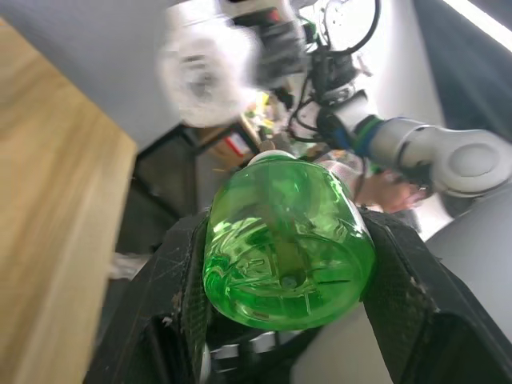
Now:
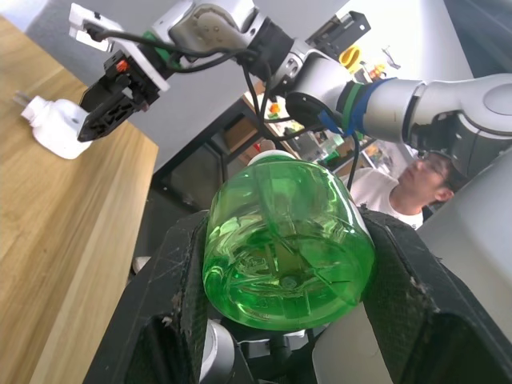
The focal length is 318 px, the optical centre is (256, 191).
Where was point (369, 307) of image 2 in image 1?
on the gripper
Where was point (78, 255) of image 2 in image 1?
[55, 263]
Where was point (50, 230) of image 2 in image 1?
[26, 237]
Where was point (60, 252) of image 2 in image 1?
[36, 260]
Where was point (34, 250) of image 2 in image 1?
[9, 259]
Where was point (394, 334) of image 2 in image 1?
on the gripper
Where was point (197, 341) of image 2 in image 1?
on the gripper
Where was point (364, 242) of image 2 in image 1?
on the gripper
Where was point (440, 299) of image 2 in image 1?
on the gripper
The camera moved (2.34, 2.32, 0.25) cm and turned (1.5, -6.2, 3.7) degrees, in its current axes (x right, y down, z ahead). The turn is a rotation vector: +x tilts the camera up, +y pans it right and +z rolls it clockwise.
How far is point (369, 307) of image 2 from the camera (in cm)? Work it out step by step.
Same point in image 1: it moves with the camera, so can't triangulate
Estimated depth ≈ 8.0 cm
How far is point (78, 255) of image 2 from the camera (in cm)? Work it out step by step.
Same point in image 1: (55, 263)
Lens distortion: small
With the camera's turn undone = (55, 263) rotated by (-1.5, 6.2, -3.7) degrees = (104, 278)
Parallax in x = 104 - 78 = 26 px
Pixels from centre = 104 - 256 = -152 px
Depth = (focal length × move right - pixels from centre × move ahead) / parallax = (318 × 2.34 - (-152) × 0.25) / 26 = (744.12 - (-38)) / 26 = 782.12 / 26 = 30.1 cm
